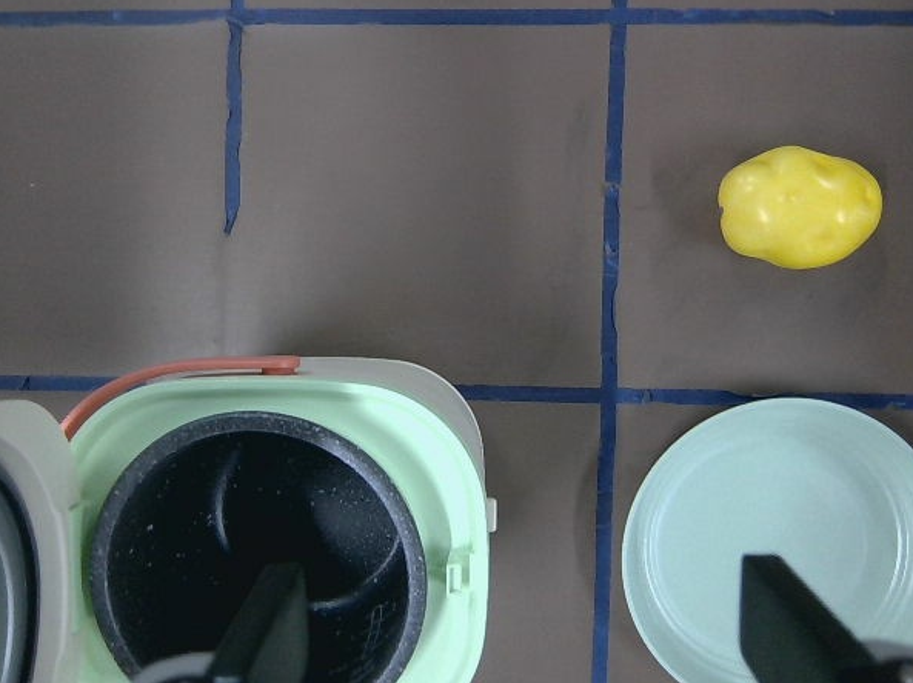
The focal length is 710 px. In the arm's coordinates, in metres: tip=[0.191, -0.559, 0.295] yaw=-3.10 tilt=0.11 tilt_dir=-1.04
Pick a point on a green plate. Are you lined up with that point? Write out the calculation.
Green plate: pixel (802, 480)
Where the gripper would land: (511, 407)
Error right in the image ≈ 0.182 m
Error up in the image ≈ -0.049 m
Image right, in the arm's axes = (cos(yaw), sin(yaw)) = (cos(-3.10), sin(-3.10)) = (-0.999, -0.042)
Image up, in the arm's axes = (-sin(yaw), cos(yaw)) = (0.042, -0.999)
Move = error right × image right + error up × image up = 0.182 × (-0.999, -0.042) + (-0.049) × (0.042, -0.999) = (-0.184, 0.041) m
Goal = tip + move = (0.191, -0.559) + (-0.184, 0.041) = (0.007, -0.518) m
Length of the move = √((-0.184)² + 0.041²) = 0.189 m
Lined up (within 0.02 m)? 0.189 ≥ 0.02, so no
